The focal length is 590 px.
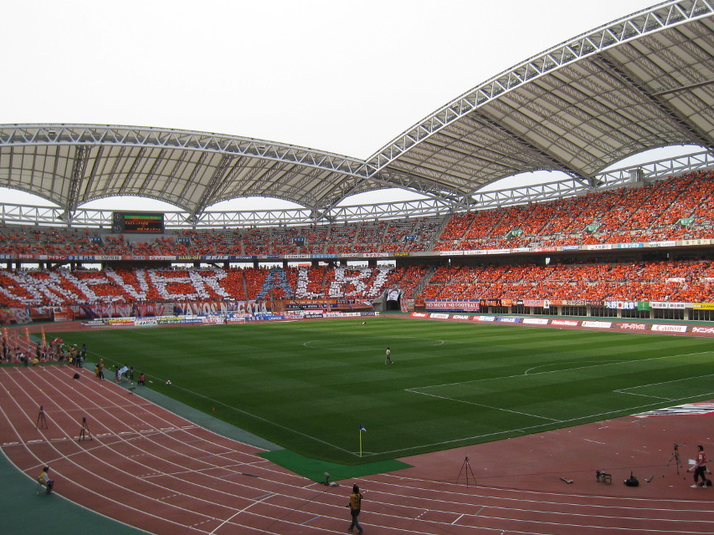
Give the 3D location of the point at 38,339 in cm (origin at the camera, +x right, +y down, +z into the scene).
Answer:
(-2687, 611, 5023)

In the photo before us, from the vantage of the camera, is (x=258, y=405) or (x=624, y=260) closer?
(x=258, y=405)

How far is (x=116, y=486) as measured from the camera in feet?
50.6

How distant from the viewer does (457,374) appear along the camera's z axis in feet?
97.3

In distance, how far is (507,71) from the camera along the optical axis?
1747 inches

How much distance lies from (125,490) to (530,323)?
155ft

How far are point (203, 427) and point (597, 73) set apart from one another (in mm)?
36726

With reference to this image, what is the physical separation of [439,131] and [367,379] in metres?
31.0

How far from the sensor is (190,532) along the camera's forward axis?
41.0ft

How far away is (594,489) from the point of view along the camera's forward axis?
1441cm

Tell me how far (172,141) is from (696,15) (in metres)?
44.2

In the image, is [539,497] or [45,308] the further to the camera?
[45,308]

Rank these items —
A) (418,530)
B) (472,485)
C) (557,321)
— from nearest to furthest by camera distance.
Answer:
1. (418,530)
2. (472,485)
3. (557,321)

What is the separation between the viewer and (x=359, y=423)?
68.3 ft

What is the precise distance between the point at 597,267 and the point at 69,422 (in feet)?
182

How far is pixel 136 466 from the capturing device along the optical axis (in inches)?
672

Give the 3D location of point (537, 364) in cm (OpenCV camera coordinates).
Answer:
(975, 525, 3180)

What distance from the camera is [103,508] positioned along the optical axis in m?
14.0

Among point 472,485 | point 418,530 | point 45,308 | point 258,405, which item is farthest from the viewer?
point 45,308

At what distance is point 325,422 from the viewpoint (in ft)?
69.4

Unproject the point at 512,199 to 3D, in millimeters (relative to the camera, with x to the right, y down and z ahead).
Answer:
(19988, -8747, 75723)

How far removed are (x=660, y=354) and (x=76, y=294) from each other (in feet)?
207

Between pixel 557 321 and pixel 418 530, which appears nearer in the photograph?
pixel 418 530
